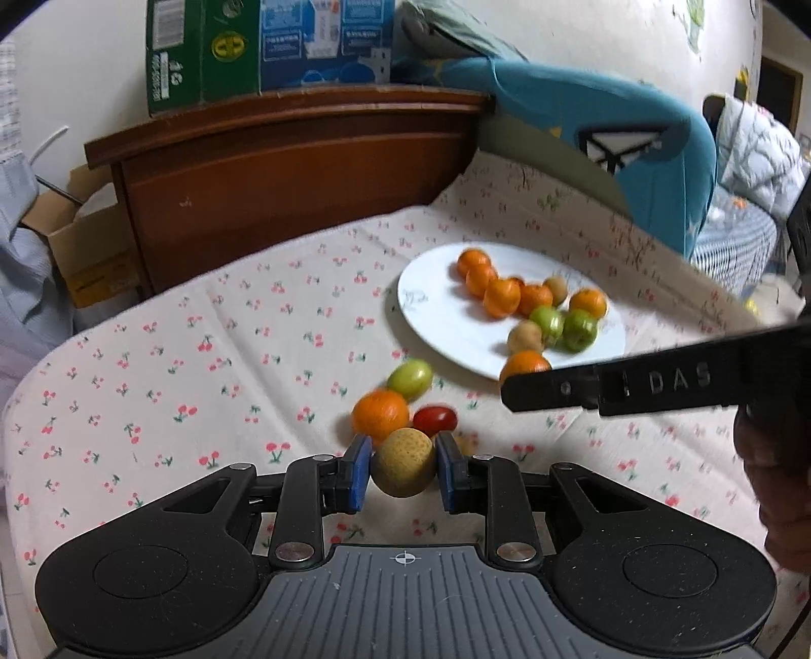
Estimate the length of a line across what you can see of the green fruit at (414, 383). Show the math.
Actual size: about 2.4 cm
Edges: (398, 366), (424, 393)
Size in pixels = sqrt((424 - 398)^2 + (393 - 366)^2) = 37 px
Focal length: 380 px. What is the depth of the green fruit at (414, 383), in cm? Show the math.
Depth = focal length * actual size / size in pixels = 380 * 2.4 / 37 = 24.6 cm
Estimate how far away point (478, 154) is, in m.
0.46
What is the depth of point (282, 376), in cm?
25.1
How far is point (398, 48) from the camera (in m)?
0.56
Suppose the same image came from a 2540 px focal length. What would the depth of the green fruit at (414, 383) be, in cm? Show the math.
Depth = focal length * actual size / size in pixels = 2540 * 2.4 / 37 = 164.8 cm
